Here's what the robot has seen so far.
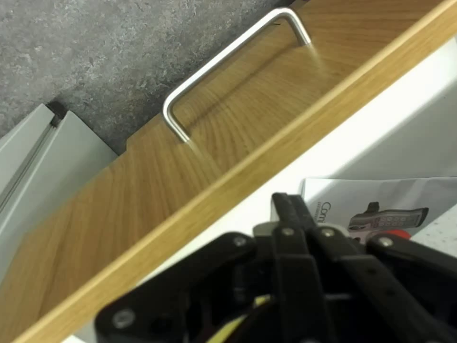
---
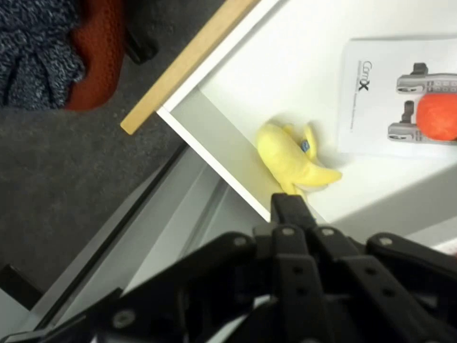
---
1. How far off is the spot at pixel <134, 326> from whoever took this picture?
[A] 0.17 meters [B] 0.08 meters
B
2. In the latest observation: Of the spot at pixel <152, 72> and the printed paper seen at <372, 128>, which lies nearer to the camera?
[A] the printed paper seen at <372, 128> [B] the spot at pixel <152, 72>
A
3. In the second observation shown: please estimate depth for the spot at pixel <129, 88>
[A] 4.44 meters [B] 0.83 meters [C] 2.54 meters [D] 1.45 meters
D
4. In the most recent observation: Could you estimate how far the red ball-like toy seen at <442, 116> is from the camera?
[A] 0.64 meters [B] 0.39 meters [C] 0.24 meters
B
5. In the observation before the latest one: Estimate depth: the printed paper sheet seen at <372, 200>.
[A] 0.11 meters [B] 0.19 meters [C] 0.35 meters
C
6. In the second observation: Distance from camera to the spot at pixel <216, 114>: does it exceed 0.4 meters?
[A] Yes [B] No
A
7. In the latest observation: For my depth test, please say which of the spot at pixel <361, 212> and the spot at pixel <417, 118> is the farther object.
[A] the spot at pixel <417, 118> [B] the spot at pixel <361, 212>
B
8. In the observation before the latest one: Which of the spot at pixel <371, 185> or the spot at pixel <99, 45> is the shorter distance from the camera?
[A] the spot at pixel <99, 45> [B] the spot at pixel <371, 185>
B
